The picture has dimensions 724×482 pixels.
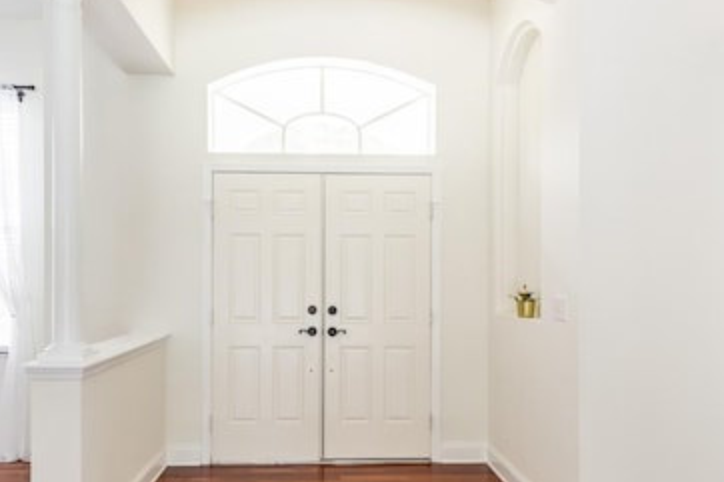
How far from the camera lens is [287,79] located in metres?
5.47

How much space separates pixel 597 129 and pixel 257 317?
9.22 feet

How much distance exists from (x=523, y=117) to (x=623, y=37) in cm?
151

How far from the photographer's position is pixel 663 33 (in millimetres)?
3442

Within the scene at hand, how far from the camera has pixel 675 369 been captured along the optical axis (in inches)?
130

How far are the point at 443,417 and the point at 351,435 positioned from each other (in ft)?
2.23

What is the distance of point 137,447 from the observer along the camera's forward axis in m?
4.29

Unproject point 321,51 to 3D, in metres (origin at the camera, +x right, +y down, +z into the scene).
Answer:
(-0.29, -1.33, 5.28)

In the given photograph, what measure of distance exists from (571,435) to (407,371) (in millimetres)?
1979

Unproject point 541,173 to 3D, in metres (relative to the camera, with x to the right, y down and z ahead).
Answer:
(1.02, -0.38, 4.21)

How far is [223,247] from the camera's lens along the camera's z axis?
5.25 m

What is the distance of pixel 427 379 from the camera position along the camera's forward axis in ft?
17.3

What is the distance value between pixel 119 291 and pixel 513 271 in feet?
8.67

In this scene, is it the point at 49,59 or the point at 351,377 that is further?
the point at 351,377

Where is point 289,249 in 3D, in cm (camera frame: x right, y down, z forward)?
(-53, 7, 529)

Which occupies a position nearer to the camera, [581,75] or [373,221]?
[581,75]

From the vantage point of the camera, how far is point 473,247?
5309 mm

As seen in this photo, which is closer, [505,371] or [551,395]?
[551,395]

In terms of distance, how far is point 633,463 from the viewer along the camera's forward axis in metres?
3.28

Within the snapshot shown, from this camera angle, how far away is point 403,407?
5.24 meters

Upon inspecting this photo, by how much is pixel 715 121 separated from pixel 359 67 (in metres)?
2.68
